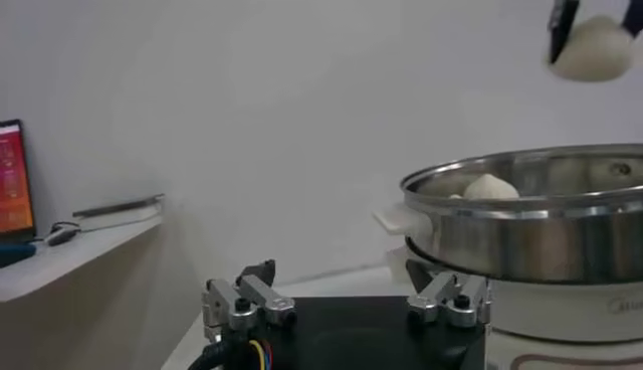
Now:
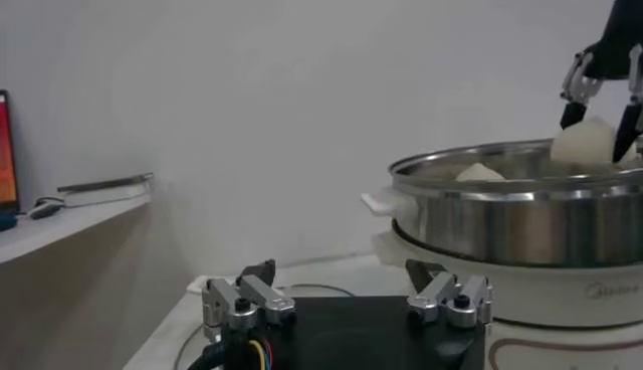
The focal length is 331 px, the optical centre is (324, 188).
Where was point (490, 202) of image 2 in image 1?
[505, 220]
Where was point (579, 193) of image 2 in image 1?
[594, 210]
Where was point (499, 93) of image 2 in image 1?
[504, 100]
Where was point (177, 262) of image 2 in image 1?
[190, 281]
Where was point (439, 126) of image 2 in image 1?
[445, 135]
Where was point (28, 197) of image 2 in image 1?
[44, 222]
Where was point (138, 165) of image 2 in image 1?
[149, 187]
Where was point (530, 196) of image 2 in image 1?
[545, 214]
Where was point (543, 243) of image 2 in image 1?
[559, 260]
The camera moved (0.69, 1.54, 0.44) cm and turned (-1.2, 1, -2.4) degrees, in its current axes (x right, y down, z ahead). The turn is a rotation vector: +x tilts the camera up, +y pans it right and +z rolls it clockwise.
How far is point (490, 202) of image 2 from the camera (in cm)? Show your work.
In image 1: (505, 220)
Lens distortion: small
Corrected for the turn = (505, 220) rotated by (1.2, -1, 2.4) degrees = (496, 220)
Disparity in y = 220 - 202 = 18 px
Pixels from centre = 220 - 188 = 32 px
Depth = (focal length * move down - pixels from centre * move ahead) / disparity = (331 * 1.54 - 32 * 0.44) / 18 = (509.74 - 14.08) / 18 = 495.66 / 18 = 27.5 cm
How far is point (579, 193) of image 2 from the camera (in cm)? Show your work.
In image 1: (594, 210)
Lens distortion: small
Corrected for the turn = (594, 210) rotated by (1.2, -1, 2.4) degrees = (583, 214)
Disparity in y = 214 - 193 = 21 px
Pixels from centre = 214 - 188 = 26 px
Depth = (focal length * move down - pixels from centre * move ahead) / disparity = (331 * 1.54 - 26 * 0.44) / 21 = (509.74 - 11.44) / 21 = 498.3 / 21 = 23.7 cm
